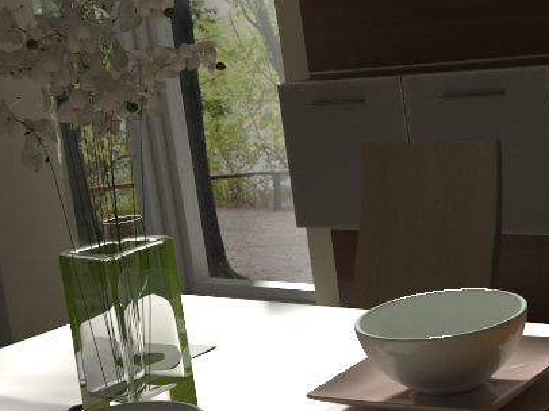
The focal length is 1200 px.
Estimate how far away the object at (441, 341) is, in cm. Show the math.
Opposite edges: (356, 336), (526, 316)
Real span ≈ 22.9 cm
Span in the image = sqrt((526 - 356)^2 + (336 - 316)^2) = 171 px
Distance from the camera = focal length * real span / span in the image = 1200 * 22.9 / 171 = 160.7 cm
